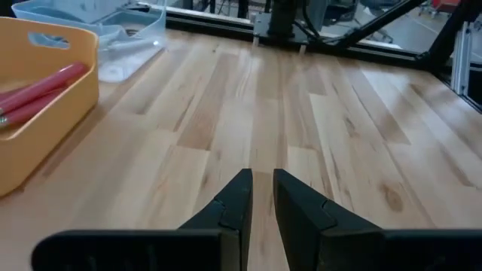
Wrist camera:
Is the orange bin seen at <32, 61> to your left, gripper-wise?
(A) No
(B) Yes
(B) Yes
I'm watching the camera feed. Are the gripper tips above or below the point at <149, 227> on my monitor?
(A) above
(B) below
(A) above
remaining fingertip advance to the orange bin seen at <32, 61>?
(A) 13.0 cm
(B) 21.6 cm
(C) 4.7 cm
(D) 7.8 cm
(B) 21.6 cm
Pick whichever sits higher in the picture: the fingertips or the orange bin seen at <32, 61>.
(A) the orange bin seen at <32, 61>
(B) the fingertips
(A) the orange bin seen at <32, 61>
